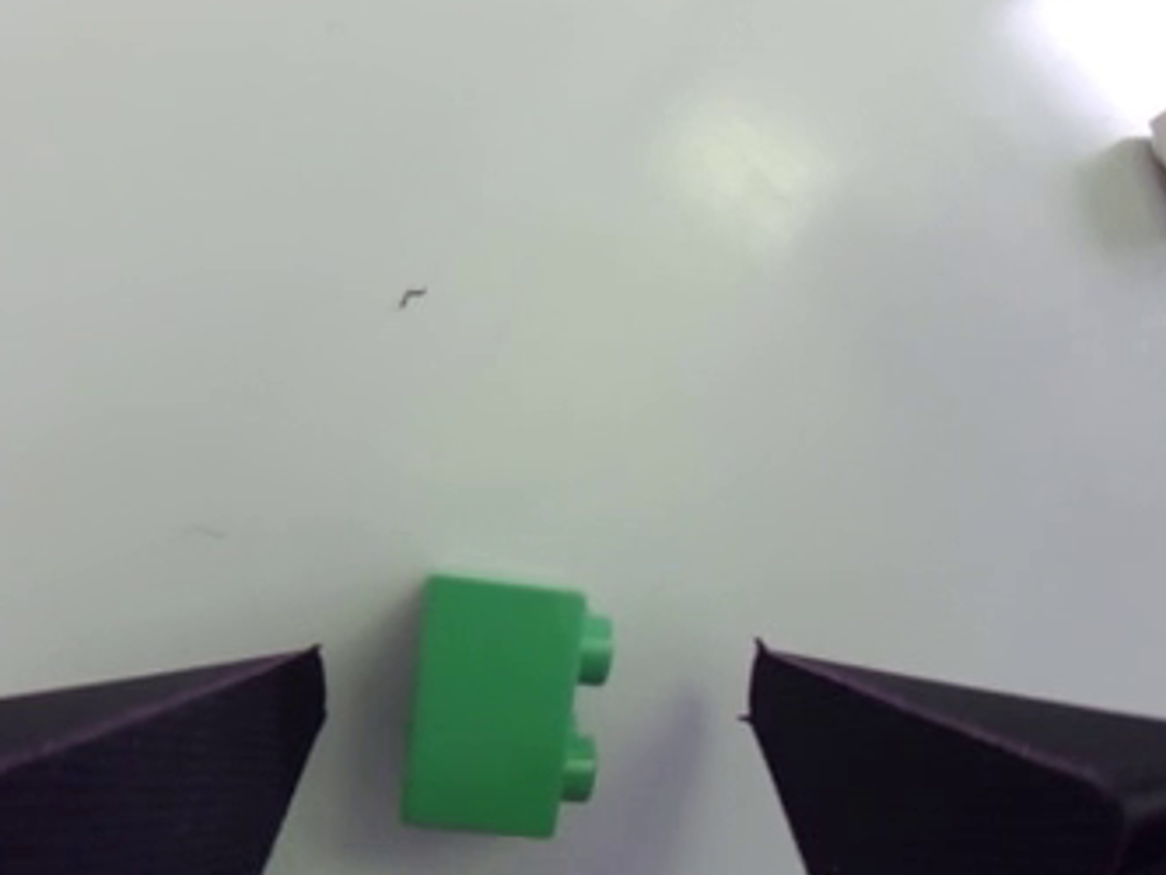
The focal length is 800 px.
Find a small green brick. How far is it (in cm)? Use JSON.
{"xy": [491, 705], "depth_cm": 9.1}
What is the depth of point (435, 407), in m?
0.125
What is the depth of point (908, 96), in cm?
14.1
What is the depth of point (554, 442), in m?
0.126
